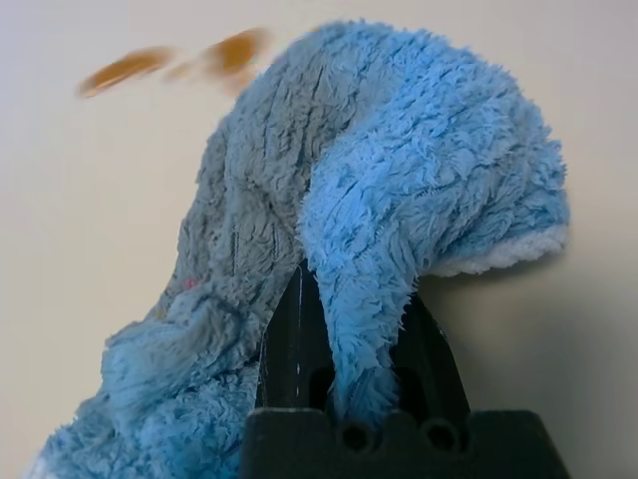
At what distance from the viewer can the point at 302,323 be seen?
0.086 meters

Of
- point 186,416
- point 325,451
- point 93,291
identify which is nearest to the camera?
point 325,451

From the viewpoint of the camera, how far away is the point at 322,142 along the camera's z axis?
11.1 centimetres

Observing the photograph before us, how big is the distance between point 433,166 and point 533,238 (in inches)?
1.70

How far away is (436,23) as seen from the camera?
0.169 meters

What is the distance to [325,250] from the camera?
3.51 inches

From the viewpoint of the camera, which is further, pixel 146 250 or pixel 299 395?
pixel 146 250

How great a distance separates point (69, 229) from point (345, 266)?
0.437 feet

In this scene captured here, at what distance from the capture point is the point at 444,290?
0.440 feet

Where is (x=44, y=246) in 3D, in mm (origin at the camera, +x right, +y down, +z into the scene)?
(-112, 3, 162)

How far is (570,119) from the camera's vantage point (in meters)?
0.139

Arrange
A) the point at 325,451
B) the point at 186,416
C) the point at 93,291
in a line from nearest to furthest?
the point at 325,451 < the point at 186,416 < the point at 93,291

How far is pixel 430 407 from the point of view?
0.236 ft

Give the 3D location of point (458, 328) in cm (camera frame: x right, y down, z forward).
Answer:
(4.8, 3.0, 12.9)

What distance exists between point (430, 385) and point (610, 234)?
0.297 feet

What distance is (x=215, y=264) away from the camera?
0.361 ft

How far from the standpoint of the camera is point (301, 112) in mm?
111

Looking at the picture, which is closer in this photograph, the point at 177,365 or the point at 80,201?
the point at 177,365

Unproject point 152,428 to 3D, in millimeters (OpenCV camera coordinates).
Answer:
(-37, 43, 89)

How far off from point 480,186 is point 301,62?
6.1 centimetres

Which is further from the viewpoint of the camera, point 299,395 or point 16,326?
point 16,326

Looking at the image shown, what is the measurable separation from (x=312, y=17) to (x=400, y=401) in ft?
0.572

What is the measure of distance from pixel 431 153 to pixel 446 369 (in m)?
0.048
